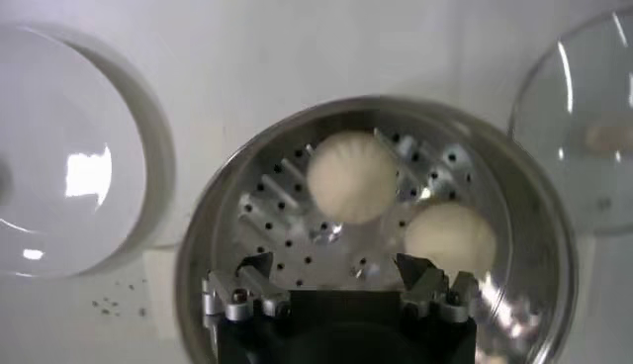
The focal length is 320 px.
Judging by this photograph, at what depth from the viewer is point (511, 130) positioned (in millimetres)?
425

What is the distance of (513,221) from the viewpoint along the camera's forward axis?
0.29 metres

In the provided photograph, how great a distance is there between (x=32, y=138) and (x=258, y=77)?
0.31 metres

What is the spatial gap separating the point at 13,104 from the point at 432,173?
1.693ft

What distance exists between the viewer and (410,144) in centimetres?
28.6

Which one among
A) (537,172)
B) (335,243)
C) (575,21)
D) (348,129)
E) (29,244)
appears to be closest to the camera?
(537,172)

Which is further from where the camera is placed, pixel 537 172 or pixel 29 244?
pixel 29 244

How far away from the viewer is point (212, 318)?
6.28 inches

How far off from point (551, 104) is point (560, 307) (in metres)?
0.29

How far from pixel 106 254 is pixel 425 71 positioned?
0.49m

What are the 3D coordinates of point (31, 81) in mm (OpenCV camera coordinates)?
(-363, -128, 404)

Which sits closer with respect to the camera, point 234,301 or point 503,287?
point 234,301

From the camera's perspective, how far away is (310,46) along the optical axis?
401 millimetres

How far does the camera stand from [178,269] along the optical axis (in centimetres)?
22.6

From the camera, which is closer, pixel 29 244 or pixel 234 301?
pixel 234 301

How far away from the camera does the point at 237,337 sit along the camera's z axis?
0.13m

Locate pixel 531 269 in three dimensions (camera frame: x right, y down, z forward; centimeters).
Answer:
(18.2, 7.4, 27.7)

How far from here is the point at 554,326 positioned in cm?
24.7

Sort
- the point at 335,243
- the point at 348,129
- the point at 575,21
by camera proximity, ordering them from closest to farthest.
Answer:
1. the point at 348,129
2. the point at 335,243
3. the point at 575,21

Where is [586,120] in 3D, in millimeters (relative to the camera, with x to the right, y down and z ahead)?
(350, -83, 423)

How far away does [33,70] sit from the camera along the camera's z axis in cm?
39.9

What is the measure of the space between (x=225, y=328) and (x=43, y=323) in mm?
529

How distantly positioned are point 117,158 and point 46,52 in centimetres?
14.3
